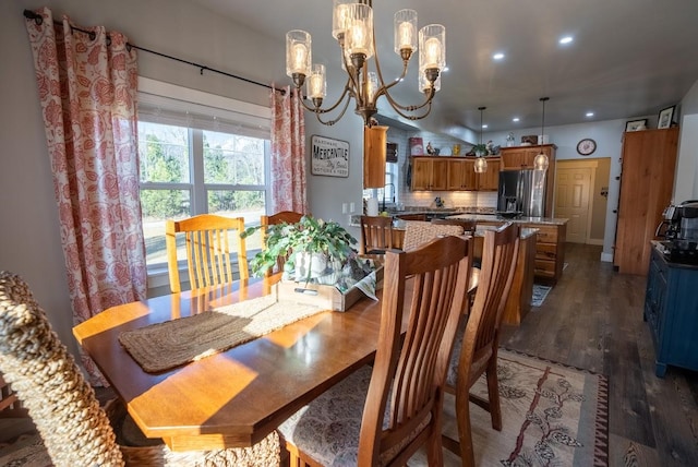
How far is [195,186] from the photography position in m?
2.73

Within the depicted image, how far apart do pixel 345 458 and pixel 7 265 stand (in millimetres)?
2127

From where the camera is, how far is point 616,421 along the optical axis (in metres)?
1.82

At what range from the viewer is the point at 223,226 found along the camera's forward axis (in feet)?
6.34

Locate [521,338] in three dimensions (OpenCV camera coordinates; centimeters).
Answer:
(147, 89, 285)

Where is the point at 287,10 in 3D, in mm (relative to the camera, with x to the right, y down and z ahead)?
(-488, -1766, 2660)

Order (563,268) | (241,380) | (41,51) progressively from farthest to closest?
1. (563,268)
2. (41,51)
3. (241,380)

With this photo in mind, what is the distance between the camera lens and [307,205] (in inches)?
137

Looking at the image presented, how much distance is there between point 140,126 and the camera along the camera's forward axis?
239 centimetres

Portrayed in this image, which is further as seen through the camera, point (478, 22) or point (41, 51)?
point (478, 22)

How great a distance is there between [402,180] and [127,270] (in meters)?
5.69

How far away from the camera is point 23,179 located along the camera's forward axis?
1883 millimetres

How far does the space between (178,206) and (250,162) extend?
79cm

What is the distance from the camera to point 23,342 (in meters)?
0.59

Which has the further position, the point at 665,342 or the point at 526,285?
the point at 526,285

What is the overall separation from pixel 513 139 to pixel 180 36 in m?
6.52

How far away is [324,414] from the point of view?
111cm

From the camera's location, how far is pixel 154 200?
2.51 m

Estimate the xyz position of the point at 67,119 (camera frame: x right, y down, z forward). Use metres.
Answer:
(-1.65, -0.67, 1.97)

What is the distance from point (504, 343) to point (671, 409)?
1.02 m

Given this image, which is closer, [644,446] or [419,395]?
[419,395]

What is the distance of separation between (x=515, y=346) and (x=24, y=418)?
3.12 m

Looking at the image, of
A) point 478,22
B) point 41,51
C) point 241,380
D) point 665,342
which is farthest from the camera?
point 478,22
